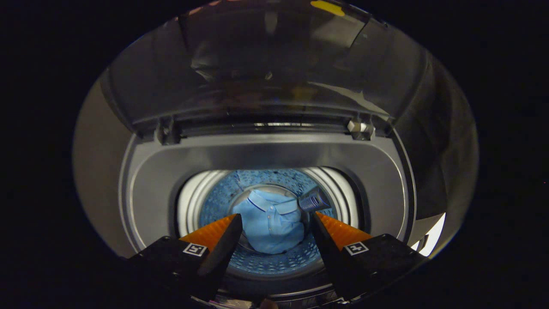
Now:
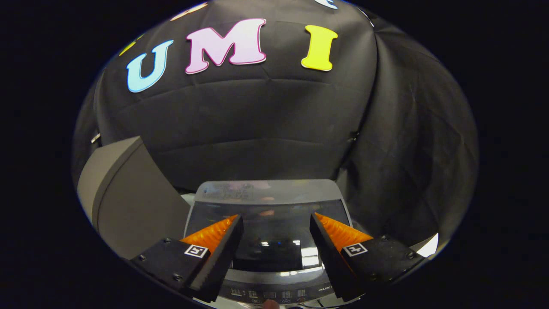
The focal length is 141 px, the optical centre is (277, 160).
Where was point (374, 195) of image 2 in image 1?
hidden
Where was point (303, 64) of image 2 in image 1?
out of view
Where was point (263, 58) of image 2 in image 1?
out of view
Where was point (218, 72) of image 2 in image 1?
out of view
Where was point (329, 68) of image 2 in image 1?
out of view
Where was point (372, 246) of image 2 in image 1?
on the gripper
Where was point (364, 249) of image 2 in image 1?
on the gripper
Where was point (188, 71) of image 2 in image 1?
out of view
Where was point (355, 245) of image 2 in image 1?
on the gripper
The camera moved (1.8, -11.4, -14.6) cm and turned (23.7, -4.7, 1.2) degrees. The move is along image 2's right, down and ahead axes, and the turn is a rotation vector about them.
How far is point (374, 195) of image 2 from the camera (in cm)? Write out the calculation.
Match in image 1: hidden, so can't triangulate
Depth ≈ 68.7 cm
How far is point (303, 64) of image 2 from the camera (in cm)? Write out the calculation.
Match in image 1: out of view, so can't triangulate
Depth ≈ 47.5 cm
